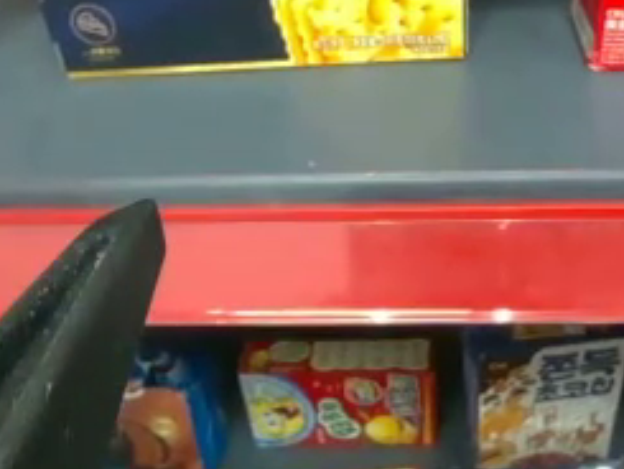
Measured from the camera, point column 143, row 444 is 628 mm away.
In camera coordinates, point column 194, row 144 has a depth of 306 mm.
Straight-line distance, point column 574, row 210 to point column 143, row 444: 448 mm.
